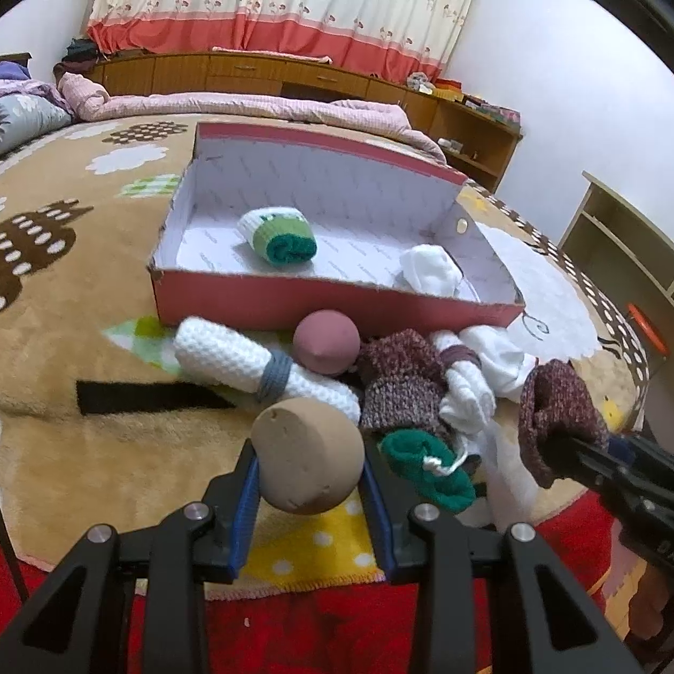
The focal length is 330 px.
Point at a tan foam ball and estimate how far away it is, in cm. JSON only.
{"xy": [308, 455], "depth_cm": 9.2}
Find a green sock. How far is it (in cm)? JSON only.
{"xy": [427, 477], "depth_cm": 13.0}
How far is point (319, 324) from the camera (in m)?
0.174
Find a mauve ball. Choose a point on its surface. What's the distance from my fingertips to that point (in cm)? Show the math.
Where the fingertips would meet: pixel (306, 451), depth ≈ 13.1 cm
Mauve ball: pixel (326, 342), depth ≈ 16.9 cm
Forward = object depth - fingertip depth = 16.9 - 13.1 = 3.8 cm
Right of the fingertips ≈ 1.0 cm
Down from the fingertips ≈ -4.7 cm
Total distance = sqrt(forward^2 + right^2 + down^2) = sqrt(3.8^2 + 1.0^2 + (-4.7)^2) = 6.1 cm
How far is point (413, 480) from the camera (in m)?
0.131
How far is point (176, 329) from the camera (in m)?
0.196
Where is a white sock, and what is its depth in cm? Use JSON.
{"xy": [431, 270], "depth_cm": 24.1}
